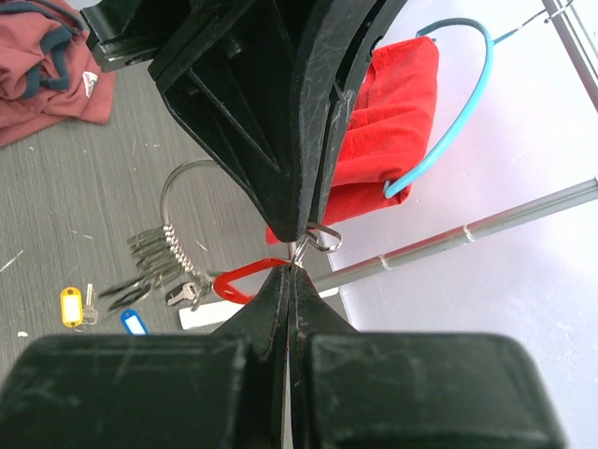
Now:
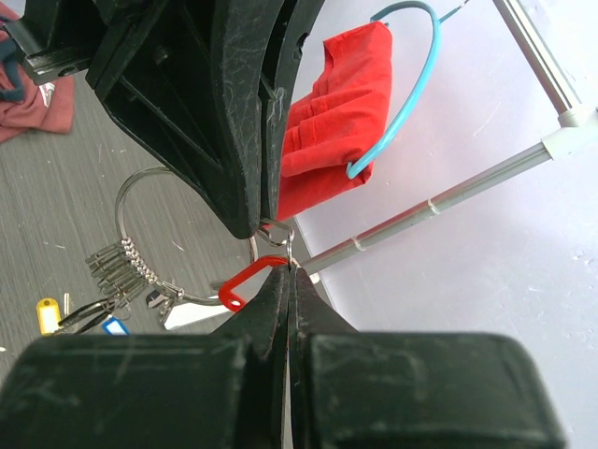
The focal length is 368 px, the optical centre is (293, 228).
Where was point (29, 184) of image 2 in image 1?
[64, 172]
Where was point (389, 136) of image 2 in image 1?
[431, 158]
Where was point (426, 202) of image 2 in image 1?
[461, 228]
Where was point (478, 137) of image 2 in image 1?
[518, 163]
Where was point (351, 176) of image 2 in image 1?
[389, 195]
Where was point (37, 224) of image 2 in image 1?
[68, 212]
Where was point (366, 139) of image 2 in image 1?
[407, 159]
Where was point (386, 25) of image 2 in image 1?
[433, 41]
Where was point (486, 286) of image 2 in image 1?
[511, 317]
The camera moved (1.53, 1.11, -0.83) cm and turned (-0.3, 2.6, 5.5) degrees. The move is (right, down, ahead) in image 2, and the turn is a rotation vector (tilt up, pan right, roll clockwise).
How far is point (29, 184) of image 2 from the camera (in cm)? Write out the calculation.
Match in image 1: (64, 172)
Lens distortion: small
Without the rotation = (64, 172) rotated by (0.3, -2.6, -5.5) degrees = (35, 192)
Disparity in y = 192 − 184 = 8 px, too small to triangulate
Depth by eye ≈ 48.4 cm
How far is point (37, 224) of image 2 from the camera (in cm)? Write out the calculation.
Match in image 1: (68, 212)
Lens distortion: small
Without the rotation = (68, 212) rotated by (0.3, -2.6, -5.5) degrees = (44, 233)
Disparity in y = 233 − 224 = 9 px, too small to triangulate
Depth by eye ≈ 47.1 cm
